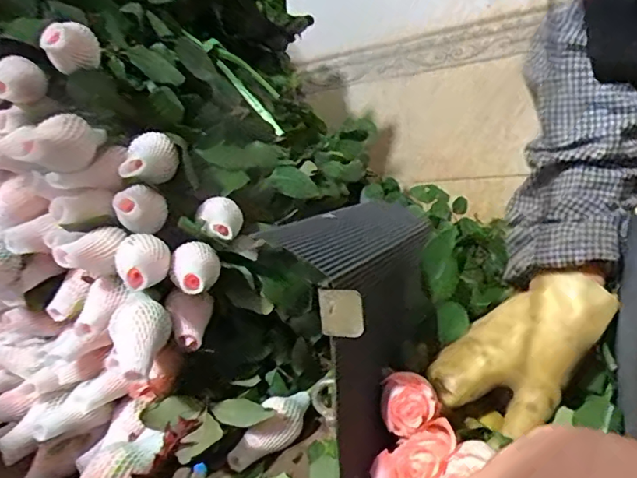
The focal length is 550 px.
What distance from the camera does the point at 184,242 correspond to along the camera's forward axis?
0.396 metres

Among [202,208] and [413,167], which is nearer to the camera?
[202,208]

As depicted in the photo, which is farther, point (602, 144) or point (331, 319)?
point (602, 144)

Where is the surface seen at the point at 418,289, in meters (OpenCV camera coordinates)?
(0.079, 0.040, 0.435)

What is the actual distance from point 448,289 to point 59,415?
31.0 cm

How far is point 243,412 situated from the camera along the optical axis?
1.308 ft

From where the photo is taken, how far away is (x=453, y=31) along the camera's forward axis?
129.1 cm

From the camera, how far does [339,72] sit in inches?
59.81

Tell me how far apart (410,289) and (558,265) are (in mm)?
110

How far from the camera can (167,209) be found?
0.402 m

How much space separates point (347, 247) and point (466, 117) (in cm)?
92.3

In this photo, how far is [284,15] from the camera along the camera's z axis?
36.06 inches

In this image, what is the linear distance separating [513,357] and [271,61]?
0.713 meters

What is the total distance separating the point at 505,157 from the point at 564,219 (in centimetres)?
90.2

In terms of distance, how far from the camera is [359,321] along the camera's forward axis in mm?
283

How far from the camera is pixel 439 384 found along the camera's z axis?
381 millimetres

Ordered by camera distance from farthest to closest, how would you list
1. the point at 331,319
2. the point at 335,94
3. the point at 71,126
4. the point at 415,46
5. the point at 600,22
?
the point at 335,94 → the point at 415,46 → the point at 71,126 → the point at 331,319 → the point at 600,22

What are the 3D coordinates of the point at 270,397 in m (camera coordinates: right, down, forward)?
(-0.038, 0.127, 0.439)

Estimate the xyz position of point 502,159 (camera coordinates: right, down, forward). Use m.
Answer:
(0.418, -0.181, 1.247)

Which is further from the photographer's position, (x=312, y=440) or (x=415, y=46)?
(x=415, y=46)

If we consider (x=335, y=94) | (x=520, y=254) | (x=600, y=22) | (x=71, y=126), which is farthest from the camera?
(x=335, y=94)

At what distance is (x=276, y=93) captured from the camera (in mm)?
843

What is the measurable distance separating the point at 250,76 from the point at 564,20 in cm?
46.9
